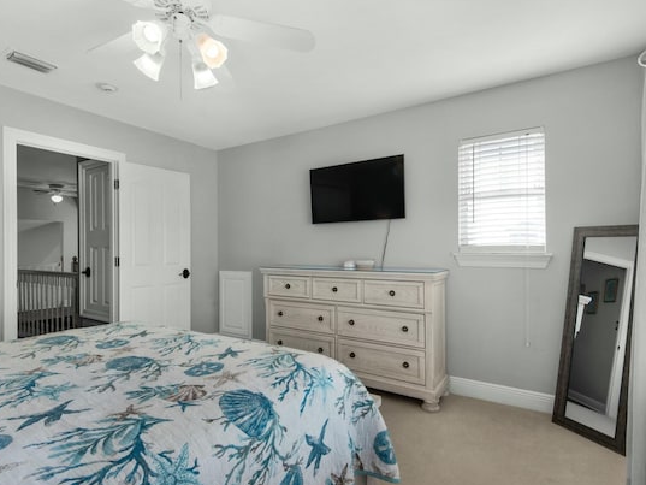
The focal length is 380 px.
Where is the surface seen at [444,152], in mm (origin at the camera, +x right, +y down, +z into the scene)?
(1010, -755, 3170)

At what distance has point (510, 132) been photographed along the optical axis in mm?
2900

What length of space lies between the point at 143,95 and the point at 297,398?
279cm

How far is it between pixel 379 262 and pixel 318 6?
2156 mm

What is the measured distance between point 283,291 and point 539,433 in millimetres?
2162

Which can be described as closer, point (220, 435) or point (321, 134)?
point (220, 435)

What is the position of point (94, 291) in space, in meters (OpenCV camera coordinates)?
(-2.87, 0.62, 4.61)

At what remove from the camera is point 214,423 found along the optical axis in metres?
1.06

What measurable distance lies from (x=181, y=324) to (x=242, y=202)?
1.53 m

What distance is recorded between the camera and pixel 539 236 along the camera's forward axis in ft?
9.22

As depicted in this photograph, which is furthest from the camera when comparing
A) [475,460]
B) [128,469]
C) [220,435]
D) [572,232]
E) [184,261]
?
[184,261]

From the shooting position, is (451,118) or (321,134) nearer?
(451,118)

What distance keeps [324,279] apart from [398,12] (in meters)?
2.01

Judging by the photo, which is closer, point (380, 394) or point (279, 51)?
point (279, 51)

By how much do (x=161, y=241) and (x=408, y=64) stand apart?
2917 millimetres

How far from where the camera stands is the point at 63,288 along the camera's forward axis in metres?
4.10

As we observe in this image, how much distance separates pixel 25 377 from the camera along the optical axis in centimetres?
134

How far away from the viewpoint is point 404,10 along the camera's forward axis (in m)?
1.99

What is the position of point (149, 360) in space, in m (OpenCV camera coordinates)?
(-0.74, 0.50, 1.57)

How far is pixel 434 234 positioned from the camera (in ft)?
10.5

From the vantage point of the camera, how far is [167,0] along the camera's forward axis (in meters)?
1.62

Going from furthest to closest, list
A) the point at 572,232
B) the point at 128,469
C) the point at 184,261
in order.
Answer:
the point at 184,261
the point at 572,232
the point at 128,469

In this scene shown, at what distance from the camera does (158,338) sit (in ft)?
6.38
